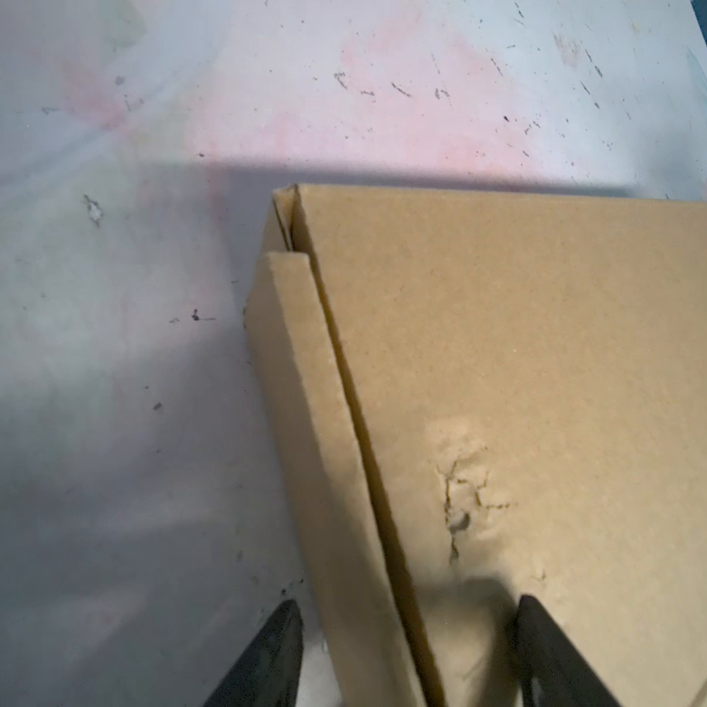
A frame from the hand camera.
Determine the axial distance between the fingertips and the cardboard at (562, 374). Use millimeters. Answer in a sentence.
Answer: For the fingertips to be even with the cardboard at (562, 374), the arm must advance 52 mm.
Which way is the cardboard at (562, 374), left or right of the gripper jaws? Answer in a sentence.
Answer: To line up with the cardboard at (562, 374), the gripper must shift right.
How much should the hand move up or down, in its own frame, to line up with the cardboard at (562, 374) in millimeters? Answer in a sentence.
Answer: Relative to where the jaws point in the wrist view, the cardboard at (562, 374) is 34 mm up.
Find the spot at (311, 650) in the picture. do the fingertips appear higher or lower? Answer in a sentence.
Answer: The fingertips are higher in the picture.
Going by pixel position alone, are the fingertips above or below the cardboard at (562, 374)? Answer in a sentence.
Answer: The fingertips appear below the cardboard at (562, 374) in the image.
